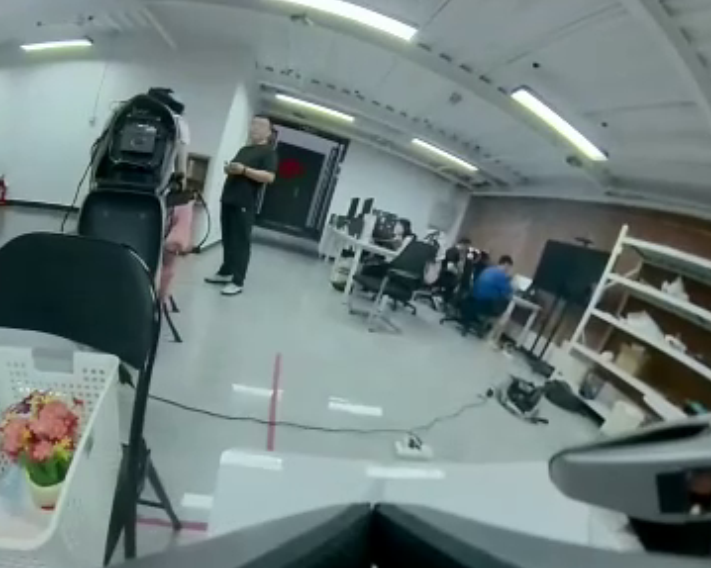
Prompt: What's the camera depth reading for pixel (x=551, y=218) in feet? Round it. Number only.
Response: 14

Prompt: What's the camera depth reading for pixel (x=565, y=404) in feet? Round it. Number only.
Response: 8

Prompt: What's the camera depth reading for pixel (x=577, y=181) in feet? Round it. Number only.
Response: 13

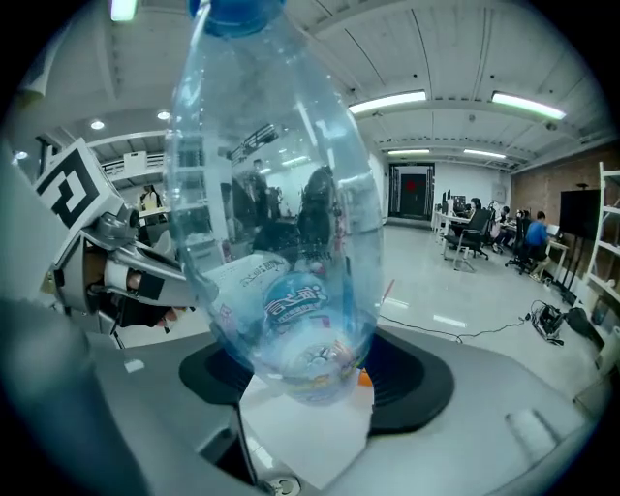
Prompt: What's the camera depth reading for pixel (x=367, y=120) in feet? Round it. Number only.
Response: 8

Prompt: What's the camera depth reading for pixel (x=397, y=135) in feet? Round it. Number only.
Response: 10

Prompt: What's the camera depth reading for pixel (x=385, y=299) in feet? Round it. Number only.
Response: 4

